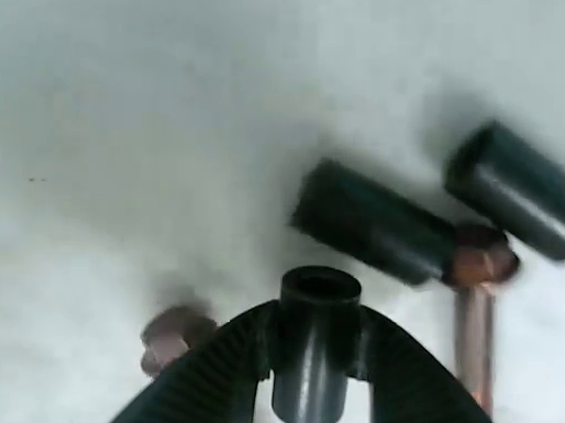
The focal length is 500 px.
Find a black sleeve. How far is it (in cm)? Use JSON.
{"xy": [316, 371], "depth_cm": 11.8}
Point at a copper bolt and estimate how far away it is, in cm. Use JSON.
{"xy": [477, 299], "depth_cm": 14.4}
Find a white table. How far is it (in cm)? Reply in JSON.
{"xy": [97, 102], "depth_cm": 12.1}
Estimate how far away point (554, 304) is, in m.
0.154
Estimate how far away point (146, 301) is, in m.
0.143
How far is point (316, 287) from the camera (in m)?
0.122
